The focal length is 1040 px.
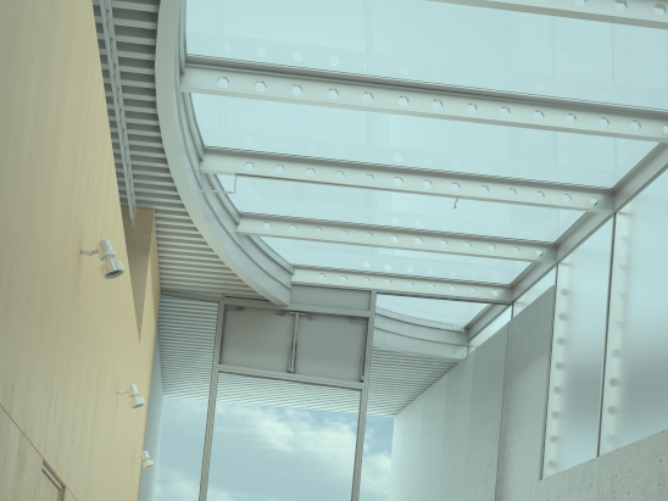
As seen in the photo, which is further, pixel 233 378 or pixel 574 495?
pixel 233 378

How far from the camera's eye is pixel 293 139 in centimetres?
1064

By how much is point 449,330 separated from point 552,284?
1.83 meters

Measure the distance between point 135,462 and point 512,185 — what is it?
506cm

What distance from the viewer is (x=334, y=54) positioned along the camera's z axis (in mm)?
9129

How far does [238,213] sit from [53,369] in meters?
7.88

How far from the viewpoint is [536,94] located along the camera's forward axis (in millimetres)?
9604

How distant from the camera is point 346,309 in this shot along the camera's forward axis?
1420cm

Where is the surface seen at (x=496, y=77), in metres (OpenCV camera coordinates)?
(1.36, -1.37, 9.37)

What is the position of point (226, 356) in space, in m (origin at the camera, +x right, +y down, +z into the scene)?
(-1.42, 1.36, 13.81)

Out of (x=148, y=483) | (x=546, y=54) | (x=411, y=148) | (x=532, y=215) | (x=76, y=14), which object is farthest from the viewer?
(x=148, y=483)

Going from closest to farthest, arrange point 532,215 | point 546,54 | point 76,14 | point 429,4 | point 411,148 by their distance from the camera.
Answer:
point 76,14, point 429,4, point 546,54, point 411,148, point 532,215

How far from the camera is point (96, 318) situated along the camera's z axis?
635cm

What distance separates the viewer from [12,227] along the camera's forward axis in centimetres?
357

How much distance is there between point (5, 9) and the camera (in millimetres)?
3304

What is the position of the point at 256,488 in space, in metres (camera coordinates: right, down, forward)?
(-1.02, 2.99, 13.22)

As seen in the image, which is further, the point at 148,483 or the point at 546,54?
the point at 148,483

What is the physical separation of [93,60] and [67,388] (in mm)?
1534

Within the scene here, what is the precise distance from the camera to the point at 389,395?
548 inches

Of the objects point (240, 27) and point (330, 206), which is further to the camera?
point (330, 206)

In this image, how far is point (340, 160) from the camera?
36.2 feet

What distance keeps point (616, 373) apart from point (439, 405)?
3869mm

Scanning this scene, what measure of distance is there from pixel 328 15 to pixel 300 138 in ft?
7.02
